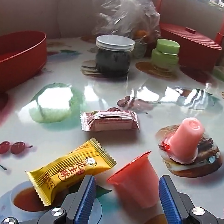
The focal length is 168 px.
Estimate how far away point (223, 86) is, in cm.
35.7
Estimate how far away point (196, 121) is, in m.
0.17
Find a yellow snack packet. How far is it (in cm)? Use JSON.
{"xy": [73, 169], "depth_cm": 14.0}
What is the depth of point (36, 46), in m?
0.23
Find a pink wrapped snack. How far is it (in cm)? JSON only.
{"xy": [109, 121], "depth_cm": 18.9}
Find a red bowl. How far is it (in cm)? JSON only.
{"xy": [1, 63], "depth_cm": 18.4}
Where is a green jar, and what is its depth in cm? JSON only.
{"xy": [166, 53], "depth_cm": 30.5}
